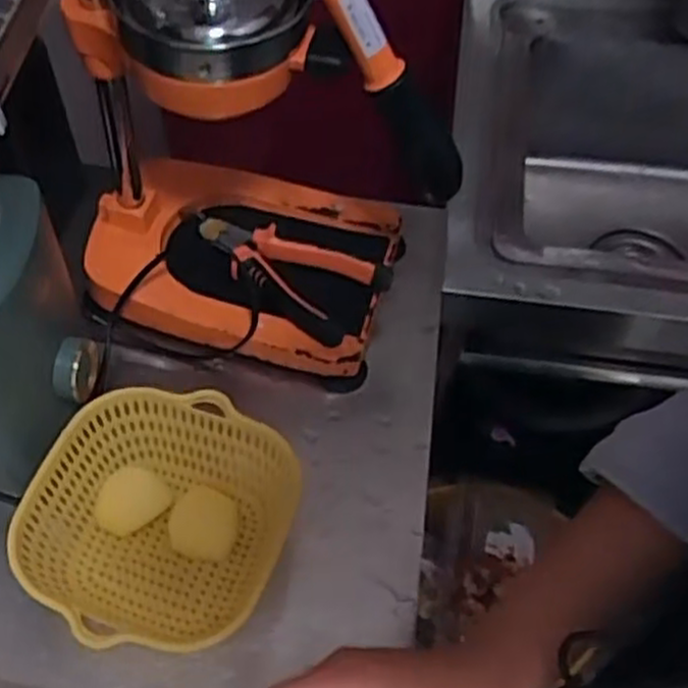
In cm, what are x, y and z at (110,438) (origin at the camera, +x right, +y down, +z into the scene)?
(-17.1, 6.9, 55.8)

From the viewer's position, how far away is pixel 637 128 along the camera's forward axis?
3.401ft

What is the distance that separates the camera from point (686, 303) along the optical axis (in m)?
0.746

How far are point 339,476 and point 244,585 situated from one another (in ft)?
0.388

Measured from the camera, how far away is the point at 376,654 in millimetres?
351

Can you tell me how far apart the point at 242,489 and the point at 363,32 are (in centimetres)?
30.8

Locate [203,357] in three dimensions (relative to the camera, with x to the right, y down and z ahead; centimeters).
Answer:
(-11.9, 1.2, 65.6)

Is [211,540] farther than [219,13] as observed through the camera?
Yes

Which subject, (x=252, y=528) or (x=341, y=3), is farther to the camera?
(x=252, y=528)

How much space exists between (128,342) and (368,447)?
22.0 centimetres

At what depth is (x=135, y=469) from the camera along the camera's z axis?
1.874 feet

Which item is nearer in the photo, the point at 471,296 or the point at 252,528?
the point at 252,528

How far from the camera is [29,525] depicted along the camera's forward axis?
1.622 feet

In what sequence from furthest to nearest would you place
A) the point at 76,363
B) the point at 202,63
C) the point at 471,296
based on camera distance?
the point at 471,296
the point at 76,363
the point at 202,63

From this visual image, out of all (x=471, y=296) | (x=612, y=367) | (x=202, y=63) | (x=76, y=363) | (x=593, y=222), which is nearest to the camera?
(x=202, y=63)

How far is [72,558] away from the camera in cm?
52.6

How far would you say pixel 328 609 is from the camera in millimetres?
536

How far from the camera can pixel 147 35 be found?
0.478m

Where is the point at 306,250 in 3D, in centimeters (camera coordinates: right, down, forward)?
(-3.4, -7.4, 66.8)

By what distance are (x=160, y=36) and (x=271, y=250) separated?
221 millimetres

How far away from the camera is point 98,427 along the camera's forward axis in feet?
1.788

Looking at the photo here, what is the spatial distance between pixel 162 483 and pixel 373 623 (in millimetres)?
183

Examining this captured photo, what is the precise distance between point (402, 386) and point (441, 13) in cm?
61.7
